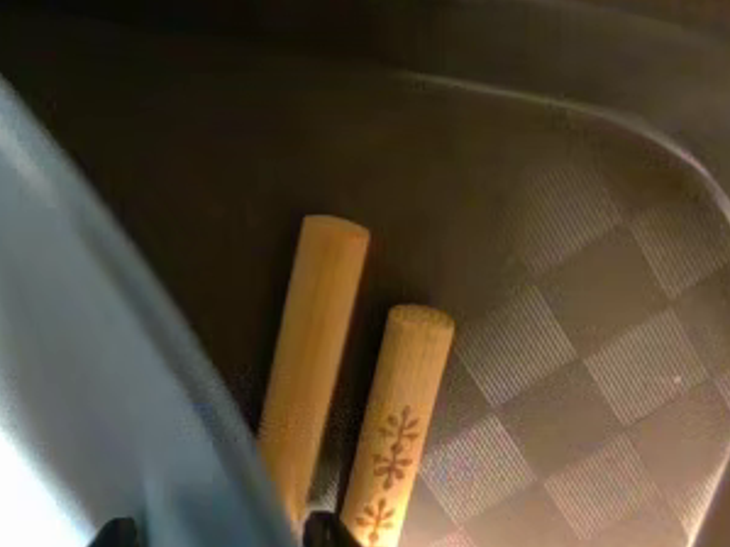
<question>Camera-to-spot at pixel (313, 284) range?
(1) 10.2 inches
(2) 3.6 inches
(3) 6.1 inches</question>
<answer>(2)</answer>
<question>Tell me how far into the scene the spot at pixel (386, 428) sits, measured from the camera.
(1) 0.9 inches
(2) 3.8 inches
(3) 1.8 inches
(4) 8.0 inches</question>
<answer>(2)</answer>
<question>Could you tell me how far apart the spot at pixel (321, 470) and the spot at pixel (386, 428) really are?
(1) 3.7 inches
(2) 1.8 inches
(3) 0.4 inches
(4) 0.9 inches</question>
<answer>(3)</answer>
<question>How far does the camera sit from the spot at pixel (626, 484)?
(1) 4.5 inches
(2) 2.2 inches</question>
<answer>(1)</answer>
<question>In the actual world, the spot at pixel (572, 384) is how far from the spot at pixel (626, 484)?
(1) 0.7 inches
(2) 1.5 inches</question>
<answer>(1)</answer>
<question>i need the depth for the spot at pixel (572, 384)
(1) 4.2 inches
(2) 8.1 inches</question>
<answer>(1)</answer>
